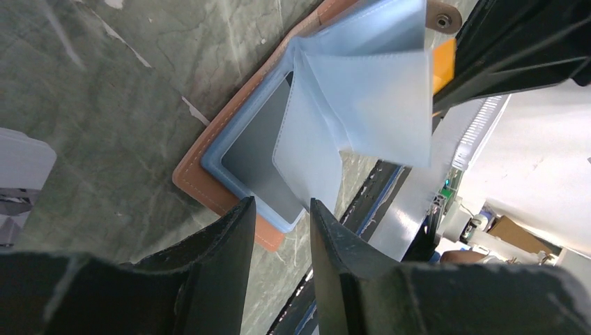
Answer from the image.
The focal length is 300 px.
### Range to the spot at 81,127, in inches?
3.6 in.

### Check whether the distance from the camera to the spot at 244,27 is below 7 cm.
nope

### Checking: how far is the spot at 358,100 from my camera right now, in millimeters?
156 mm.

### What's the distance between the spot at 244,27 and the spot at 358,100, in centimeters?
Approximately 6.7 cm.

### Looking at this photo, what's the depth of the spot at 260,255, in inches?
That's 8.2 in.

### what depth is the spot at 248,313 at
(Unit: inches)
It's about 9.2 in away.

